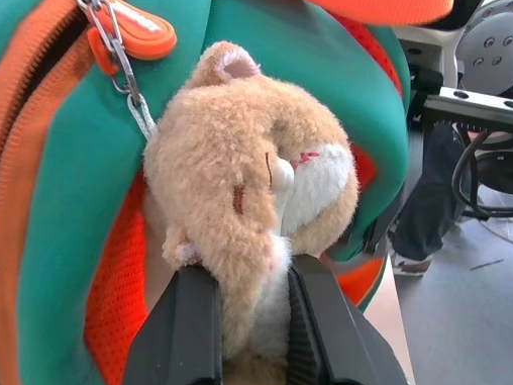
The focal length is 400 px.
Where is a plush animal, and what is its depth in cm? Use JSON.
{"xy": [249, 169], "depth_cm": 7.7}
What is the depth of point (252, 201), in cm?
7.8
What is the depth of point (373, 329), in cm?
6.7
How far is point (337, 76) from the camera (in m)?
0.116
